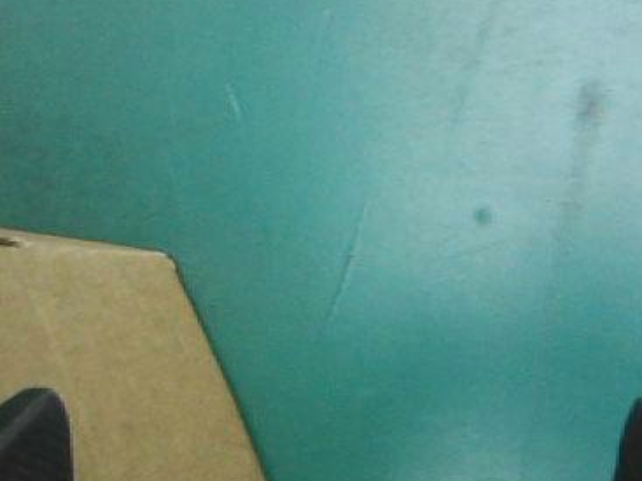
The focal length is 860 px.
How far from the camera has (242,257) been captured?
239 millimetres

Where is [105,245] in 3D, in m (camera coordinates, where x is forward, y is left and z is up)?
(0.235, 0.058, -0.001)

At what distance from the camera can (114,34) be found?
251mm

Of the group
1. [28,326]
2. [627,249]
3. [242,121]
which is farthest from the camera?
[242,121]

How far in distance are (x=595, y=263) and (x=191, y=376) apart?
0.346 ft

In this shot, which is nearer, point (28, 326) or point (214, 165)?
point (28, 326)

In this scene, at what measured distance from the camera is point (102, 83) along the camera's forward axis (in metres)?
0.25

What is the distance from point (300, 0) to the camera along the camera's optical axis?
0.765ft

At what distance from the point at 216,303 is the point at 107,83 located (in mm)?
72

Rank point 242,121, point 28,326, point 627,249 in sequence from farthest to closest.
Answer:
point 242,121 → point 627,249 → point 28,326

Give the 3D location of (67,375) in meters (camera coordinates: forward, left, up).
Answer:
(0.177, 0.051, -0.027)

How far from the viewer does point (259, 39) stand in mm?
237

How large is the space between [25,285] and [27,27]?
4.48 inches

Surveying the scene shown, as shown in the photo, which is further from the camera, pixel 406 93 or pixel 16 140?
pixel 16 140

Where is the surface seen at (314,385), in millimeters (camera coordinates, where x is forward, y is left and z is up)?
(232, 2, -39)

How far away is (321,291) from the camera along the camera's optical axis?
23.2 cm

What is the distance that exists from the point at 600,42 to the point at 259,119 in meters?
0.09

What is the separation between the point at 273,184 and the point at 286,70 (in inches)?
1.22

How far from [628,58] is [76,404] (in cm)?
14.9

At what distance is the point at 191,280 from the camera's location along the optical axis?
244mm

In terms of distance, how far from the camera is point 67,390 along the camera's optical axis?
0.573 feet

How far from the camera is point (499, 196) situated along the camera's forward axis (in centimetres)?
21.7
